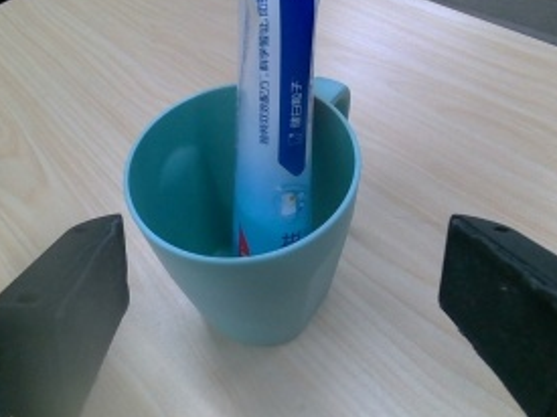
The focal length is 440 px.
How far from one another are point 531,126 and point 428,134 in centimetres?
6.5

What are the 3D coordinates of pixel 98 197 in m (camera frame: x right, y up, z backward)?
(-0.120, 0.007, -0.285)

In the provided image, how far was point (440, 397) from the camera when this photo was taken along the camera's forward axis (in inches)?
7.96

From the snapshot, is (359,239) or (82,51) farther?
(82,51)

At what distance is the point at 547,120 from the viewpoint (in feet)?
0.978

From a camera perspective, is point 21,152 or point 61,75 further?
point 61,75

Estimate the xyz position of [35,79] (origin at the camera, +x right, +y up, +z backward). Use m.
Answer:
(-0.213, 0.113, -0.371)

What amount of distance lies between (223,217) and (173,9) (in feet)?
0.923

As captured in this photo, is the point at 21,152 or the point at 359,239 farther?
the point at 21,152

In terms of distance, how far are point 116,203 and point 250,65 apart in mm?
175

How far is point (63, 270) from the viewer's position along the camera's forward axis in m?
0.072

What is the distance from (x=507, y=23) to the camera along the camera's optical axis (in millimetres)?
1404

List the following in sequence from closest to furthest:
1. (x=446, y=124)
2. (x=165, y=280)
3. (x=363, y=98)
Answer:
(x=165, y=280), (x=446, y=124), (x=363, y=98)

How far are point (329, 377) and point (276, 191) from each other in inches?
4.09

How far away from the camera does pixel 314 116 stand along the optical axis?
18.0 cm

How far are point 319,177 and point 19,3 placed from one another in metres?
0.450

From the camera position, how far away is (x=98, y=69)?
0.371 m

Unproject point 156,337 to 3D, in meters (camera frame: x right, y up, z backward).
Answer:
(-0.064, -0.067, -0.225)

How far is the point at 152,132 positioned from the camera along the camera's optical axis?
0.580ft

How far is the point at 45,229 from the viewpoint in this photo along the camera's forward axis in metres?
0.272

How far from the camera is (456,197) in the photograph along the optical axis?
0.267 metres

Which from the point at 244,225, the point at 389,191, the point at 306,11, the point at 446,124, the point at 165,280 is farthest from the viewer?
the point at 446,124

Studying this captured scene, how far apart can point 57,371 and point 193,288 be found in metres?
0.098
